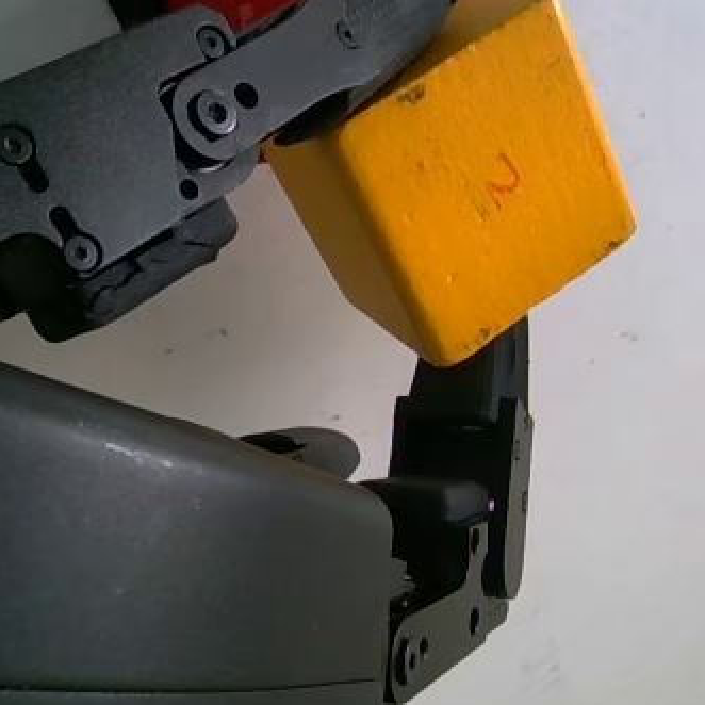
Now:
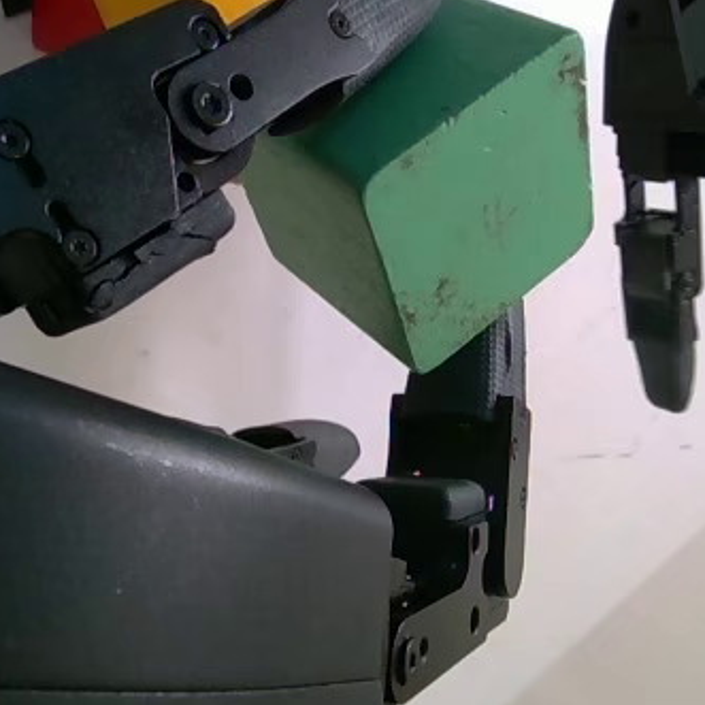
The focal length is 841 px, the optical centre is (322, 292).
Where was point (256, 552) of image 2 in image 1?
on the gripper
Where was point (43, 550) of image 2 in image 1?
on the gripper
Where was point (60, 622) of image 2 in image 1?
on the gripper
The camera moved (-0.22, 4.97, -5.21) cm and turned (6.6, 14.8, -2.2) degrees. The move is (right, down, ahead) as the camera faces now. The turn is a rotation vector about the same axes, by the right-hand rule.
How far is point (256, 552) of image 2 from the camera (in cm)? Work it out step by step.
Same point in image 1: it moves with the camera, so can't triangulate
Estimated depth ≈ 7.7 cm
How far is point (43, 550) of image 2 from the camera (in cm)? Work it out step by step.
Same point in image 1: it moves with the camera, so can't triangulate
Estimated depth ≈ 6.2 cm
